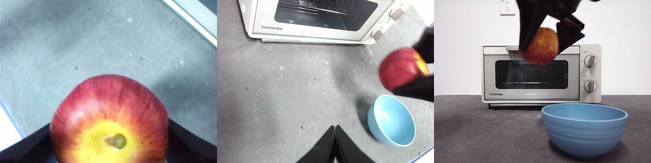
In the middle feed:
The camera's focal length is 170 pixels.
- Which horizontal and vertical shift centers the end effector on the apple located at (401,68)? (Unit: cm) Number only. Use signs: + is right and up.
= 9.9, 1.1
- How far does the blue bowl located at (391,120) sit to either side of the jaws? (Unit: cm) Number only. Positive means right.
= 14.3
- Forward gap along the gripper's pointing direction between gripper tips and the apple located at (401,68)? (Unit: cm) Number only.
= 14.5
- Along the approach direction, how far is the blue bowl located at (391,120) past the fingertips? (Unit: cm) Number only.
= 27.1
